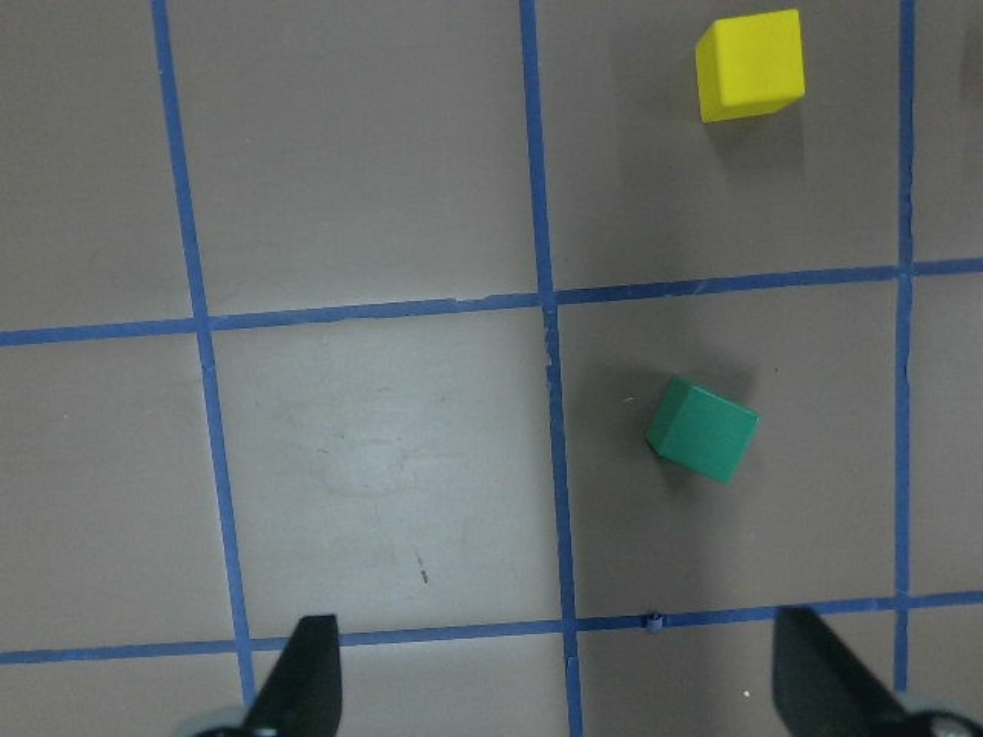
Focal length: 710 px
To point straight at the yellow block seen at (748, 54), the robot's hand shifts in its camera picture up.
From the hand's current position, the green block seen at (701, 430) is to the right.
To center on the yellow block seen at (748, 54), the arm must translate right.
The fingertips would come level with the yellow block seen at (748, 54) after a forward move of eleven inches.
